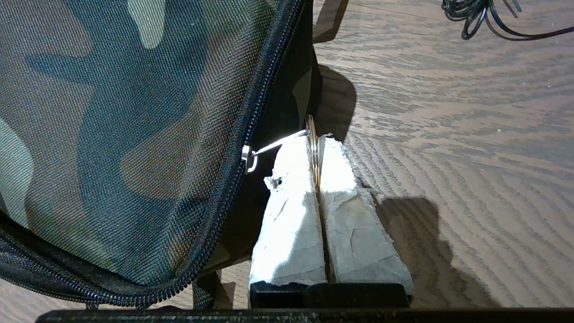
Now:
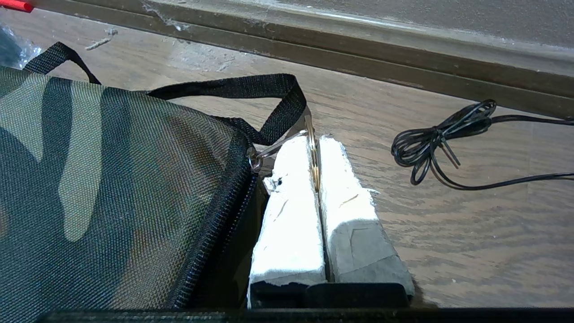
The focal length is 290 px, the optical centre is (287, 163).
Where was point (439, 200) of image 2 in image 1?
[492, 53]
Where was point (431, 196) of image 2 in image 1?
[483, 50]
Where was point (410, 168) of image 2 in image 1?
[462, 22]
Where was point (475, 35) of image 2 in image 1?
out of view
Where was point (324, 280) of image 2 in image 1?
on the gripper
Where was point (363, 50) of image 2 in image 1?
out of view
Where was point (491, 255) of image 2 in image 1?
[542, 104]
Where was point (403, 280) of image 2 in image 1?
on the gripper
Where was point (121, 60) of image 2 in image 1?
out of view
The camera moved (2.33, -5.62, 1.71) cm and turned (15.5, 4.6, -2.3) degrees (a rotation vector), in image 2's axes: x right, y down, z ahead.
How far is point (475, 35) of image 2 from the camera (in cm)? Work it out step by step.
Match in image 1: out of view, so can't triangulate
Depth ≈ 25.3 cm
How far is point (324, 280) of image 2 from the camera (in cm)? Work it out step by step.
Match in image 1: it moves with the camera, so can't triangulate
Depth ≈ 7.0 cm
